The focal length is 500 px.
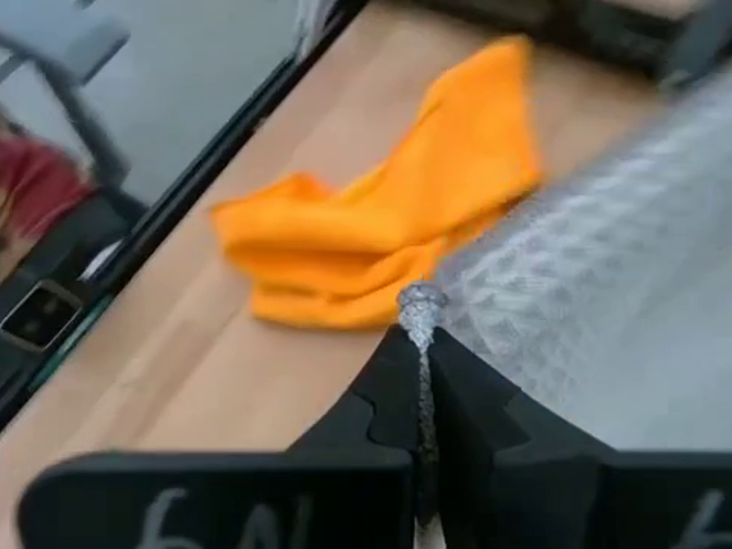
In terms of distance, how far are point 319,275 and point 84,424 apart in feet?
0.66

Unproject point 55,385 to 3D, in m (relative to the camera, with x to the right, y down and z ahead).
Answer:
(-0.232, 0.083, 0.374)

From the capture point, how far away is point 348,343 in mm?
355

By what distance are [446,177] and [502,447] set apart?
1.055 ft

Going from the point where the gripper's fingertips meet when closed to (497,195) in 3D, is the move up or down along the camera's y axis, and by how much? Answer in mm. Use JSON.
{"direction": "up", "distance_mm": 76}

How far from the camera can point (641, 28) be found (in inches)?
16.98

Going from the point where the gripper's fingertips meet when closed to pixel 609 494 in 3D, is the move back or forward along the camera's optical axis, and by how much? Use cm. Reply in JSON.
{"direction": "back", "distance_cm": 7.3}

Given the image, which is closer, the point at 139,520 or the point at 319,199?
the point at 139,520

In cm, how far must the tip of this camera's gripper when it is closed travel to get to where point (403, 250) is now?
24.2

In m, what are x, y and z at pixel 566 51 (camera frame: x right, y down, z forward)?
(0.181, -0.201, 0.444)

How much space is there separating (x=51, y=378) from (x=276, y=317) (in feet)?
0.60

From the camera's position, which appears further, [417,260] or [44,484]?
[417,260]

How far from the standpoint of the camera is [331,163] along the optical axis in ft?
1.41

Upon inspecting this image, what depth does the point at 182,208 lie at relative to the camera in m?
0.43

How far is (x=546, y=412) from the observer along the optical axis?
0.225 feet

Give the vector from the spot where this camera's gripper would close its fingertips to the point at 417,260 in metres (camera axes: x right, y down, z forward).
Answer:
(0.023, -0.029, 0.235)

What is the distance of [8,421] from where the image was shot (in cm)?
36.9

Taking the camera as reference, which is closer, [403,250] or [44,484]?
[44,484]

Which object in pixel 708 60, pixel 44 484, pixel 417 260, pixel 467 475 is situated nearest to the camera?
pixel 44 484

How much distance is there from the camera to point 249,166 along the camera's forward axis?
441 mm

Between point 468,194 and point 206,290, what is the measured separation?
0.701ft

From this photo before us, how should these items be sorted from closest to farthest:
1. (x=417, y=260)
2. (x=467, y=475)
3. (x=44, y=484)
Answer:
1. (x=44, y=484)
2. (x=467, y=475)
3. (x=417, y=260)

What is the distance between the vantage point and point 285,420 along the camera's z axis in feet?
1.11

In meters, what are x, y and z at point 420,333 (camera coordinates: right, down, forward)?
(0.011, 0.012, 0.101)

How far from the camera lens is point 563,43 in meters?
0.44

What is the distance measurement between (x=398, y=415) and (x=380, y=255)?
0.929 feet

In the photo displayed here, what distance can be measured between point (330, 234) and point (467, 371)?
0.27m
